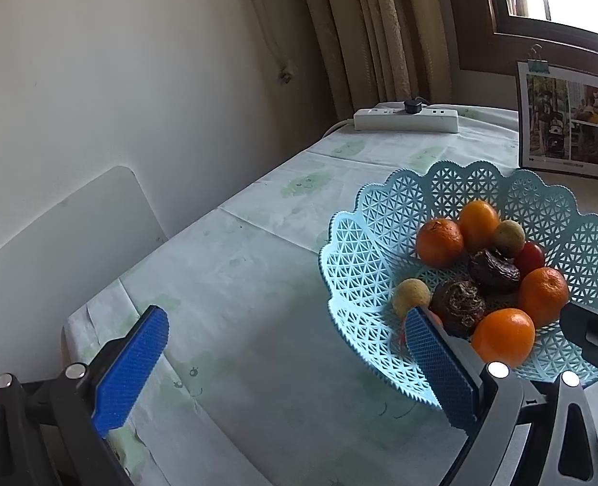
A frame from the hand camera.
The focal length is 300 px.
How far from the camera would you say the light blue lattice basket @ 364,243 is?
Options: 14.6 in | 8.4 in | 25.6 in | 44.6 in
8.4 in
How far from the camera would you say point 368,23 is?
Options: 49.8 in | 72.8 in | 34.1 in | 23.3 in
23.3 in
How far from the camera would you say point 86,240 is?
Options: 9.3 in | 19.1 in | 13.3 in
19.1 in
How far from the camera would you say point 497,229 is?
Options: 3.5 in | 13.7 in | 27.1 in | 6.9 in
6.9 in
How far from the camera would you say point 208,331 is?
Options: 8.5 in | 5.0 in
8.5 in
